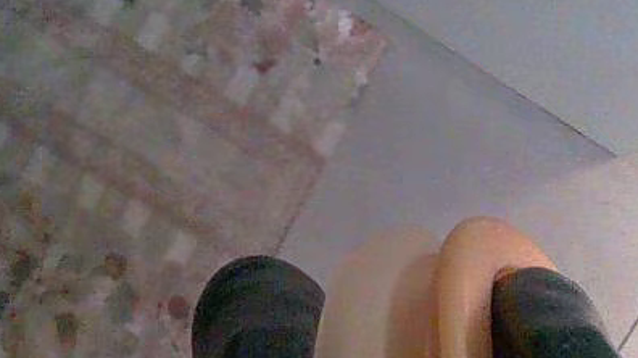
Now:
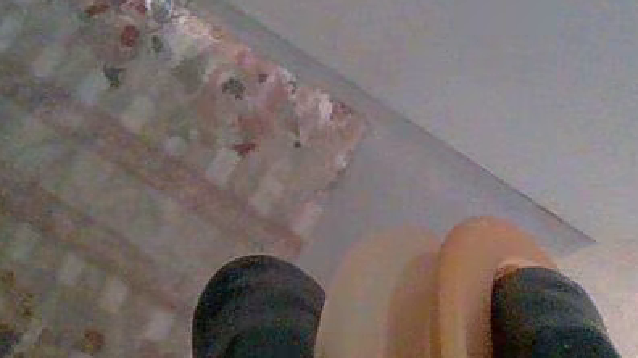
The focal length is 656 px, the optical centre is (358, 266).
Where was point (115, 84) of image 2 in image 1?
[129, 2]
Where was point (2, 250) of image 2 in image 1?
[19, 174]
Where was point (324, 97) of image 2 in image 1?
[343, 13]
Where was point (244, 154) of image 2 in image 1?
[263, 71]
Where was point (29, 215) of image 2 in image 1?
[46, 138]
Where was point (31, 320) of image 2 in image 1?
[51, 244]
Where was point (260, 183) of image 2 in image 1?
[280, 101]
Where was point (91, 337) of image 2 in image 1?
[112, 261]
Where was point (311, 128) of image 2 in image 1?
[331, 44]
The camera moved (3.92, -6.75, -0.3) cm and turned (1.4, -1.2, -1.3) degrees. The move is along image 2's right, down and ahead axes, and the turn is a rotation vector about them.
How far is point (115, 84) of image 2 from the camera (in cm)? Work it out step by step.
Match in image 1: (129, 2)
Lens distortion: small
Corrected for the turn = (129, 2) rotated by (-1.4, 1.2, 1.3) degrees = (152, 17)
Disparity in y = 17 - 84 = -67 px
Pixels from centre = 17 - 266 = -249 px
Depth = (focal length × move down - pixels from centre × move ahead) / disparity = (656 × (-6.75) - (-249) × (-0.3)) / (-67) = (-4428 - 74.7) / (-67) = -4502.7 / (-67) = 67.2 cm
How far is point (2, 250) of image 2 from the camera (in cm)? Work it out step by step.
Match in image 1: (19, 174)
Lens distortion: small
Corrected for the turn = (19, 174) rotated by (-1.4, 1.2, 1.3) degrees = (39, 184)
Disparity in y = 184 - 250 = -66 px
Pixels from centre = 184 - 266 = -82 px
Depth = (focal length × move down - pixels from centre × move ahead) / disparity = (656 × (-6.75) - (-82) × (-0.3)) / (-66) = (-4428 - 24.6) / (-66) = -4452.6 / (-66) = 67.5 cm
